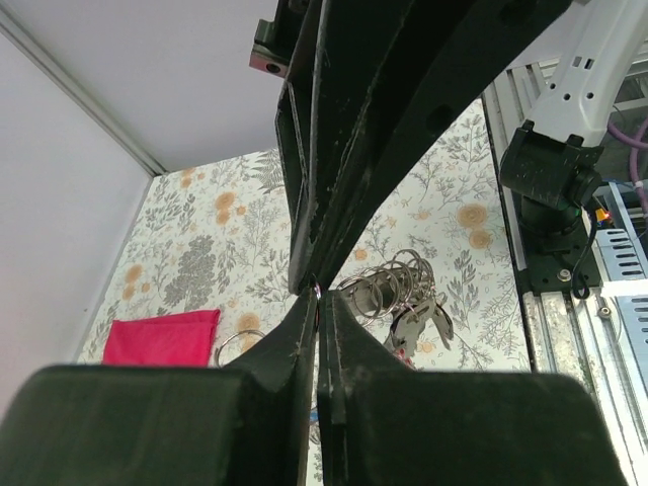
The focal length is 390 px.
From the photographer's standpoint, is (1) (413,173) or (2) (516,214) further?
(1) (413,173)

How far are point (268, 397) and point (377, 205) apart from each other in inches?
3.81

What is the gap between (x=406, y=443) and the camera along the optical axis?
0.030 metres

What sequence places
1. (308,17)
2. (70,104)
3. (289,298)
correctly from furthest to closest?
1. (70,104)
2. (289,298)
3. (308,17)

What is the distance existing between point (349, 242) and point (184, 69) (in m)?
0.716

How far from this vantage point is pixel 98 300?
0.748 metres

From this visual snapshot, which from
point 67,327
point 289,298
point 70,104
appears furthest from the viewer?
point 70,104

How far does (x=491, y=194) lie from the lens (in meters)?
0.548

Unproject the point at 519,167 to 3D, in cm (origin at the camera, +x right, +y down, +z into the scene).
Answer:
(19.8, -8.3, 40.0)

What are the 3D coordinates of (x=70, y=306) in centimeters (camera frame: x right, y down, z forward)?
(-46.6, 10.5, 70.9)

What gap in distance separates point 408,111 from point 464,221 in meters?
0.462

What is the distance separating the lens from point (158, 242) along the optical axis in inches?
30.16

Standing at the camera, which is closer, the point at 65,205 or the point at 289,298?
the point at 289,298

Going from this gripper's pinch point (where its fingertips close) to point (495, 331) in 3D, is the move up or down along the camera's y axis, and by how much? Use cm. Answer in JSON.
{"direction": "down", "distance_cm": 7.7}

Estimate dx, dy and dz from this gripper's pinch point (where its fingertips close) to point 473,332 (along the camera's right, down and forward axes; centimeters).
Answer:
(17.5, 8.0, 30.9)

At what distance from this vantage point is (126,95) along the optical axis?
77.7 cm

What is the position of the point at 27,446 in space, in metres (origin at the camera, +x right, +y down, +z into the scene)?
(-0.023, 0.015, 0.030)

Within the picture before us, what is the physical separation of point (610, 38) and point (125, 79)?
0.765 metres

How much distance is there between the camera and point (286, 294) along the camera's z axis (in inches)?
23.08

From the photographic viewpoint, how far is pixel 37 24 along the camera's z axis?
66.9 cm

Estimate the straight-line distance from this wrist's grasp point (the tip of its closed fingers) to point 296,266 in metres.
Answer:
0.014

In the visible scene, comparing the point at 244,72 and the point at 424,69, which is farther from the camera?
the point at 244,72

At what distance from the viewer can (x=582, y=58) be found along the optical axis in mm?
348

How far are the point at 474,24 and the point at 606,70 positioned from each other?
343mm

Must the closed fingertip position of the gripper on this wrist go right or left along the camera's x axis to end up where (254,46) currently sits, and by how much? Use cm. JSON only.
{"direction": "left", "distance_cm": 2.4}

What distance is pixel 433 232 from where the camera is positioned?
1.805 feet

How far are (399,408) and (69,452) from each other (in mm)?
26
